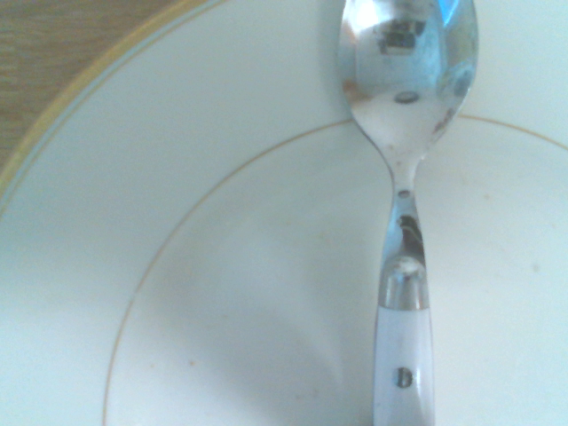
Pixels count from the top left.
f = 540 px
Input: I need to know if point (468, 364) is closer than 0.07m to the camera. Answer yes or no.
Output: No
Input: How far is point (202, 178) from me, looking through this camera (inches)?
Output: 6.4in
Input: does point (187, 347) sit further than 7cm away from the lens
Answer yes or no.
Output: Yes
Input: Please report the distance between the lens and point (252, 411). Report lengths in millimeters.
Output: 161mm
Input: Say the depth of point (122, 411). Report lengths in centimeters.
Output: 16.2cm
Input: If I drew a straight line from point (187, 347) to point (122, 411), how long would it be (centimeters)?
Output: 2.7cm
